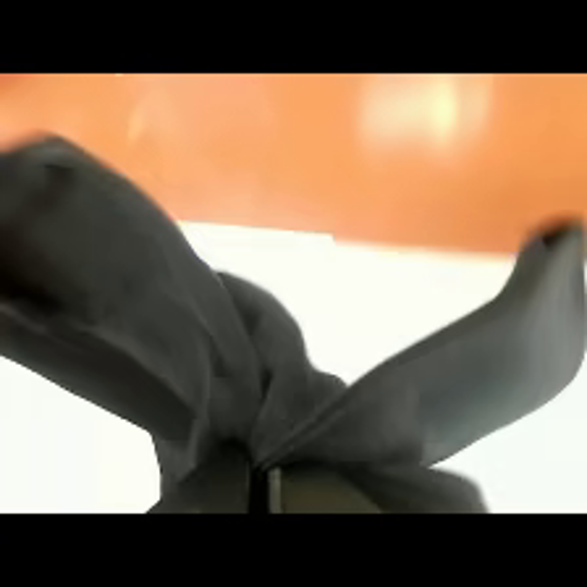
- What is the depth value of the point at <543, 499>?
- 55.2 centimetres
